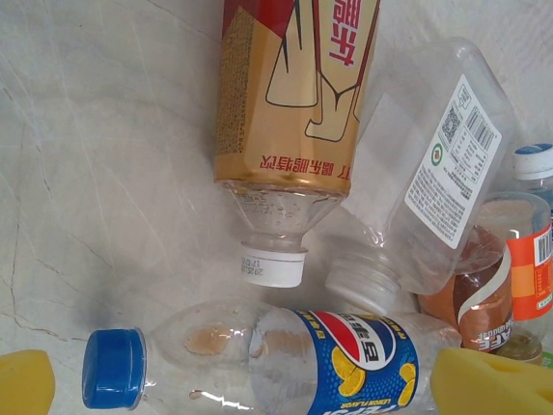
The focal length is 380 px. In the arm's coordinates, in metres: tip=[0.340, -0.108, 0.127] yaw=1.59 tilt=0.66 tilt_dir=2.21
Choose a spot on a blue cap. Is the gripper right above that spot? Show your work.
Blue cap: at (114, 360)
Where the gripper would land: (121, 283)
Error right in the image ≈ -0.014 m
Error up in the image ≈ -0.020 m
Image right, in the arm's axes = (cos(yaw), sin(yaw)) = (cos(1.59), sin(1.59)) = (-0.019, 1.000)
Image up, in the arm's axes = (-sin(yaw), cos(yaw)) = (-1.000, -0.019)
Move = error right × image right + error up × image up = -0.014 × (-0.019, 1.000) + (-0.020) × (-1.000, -0.019) = (0.020, -0.014) m
New position = tip + move = (0.340, -0.108) + (0.020, -0.014) = (0.360, -0.122) m
Length of the move = √(0.020² + (-0.014)²) = 0.024 m
Lined up (within 0.02 m)? 0.024 ≥ 0.02, so no
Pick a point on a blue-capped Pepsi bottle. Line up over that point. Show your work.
Blue-capped Pepsi bottle: at (228, 370)
Where the gripper would land: (121, 283)
Error right in the image ≈ 0.027 m
Error up in the image ≈ -0.030 m
Image right, in the arm's axes = (cos(yaw), sin(yaw)) = (cos(1.59), sin(1.59)) = (-0.019, 1.000)
Image up, in the arm's axes = (-sin(yaw), cos(yaw)) = (-1.000, -0.019)
Move = error right × image right + error up × image up = 0.027 × (-0.019, 1.000) + (-0.030) × (-1.000, -0.019) = (0.029, 0.028) m
New position = tip + move = (0.340, -0.108) + (0.029, 0.028) = (0.369, -0.080) m
Length of the move = √(0.029² + 0.028²) = 0.040 m
Lined up before moving (within 0.02 m)? 0.040 ≥ 0.02, so no
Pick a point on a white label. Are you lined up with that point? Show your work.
White label: at (451, 174)
Where the gripper would land: (121, 283)
Error right in the image ≈ 0.178 m
Error up in the image ≈ 0.053 m
Image right, in the arm's axes = (cos(yaw), sin(yaw)) = (cos(1.59), sin(1.59)) = (-0.019, 1.000)
Image up, in the arm's axes = (-sin(yaw), cos(yaw)) = (-1.000, -0.019)
Move = error right × image right + error up × image up = 0.178 × (-0.019, 1.000) + 0.053 × (-1.000, -0.019) = (-0.056, 0.177) m
New position = tip + move = (0.340, -0.108) + (-0.056, 0.177) = (0.284, 0.069) m
Length of the move = √((-0.056)² + 0.177²) = 0.186 m
Lined up (within 0.02 m)? 0.186 ≥ 0.02, so no
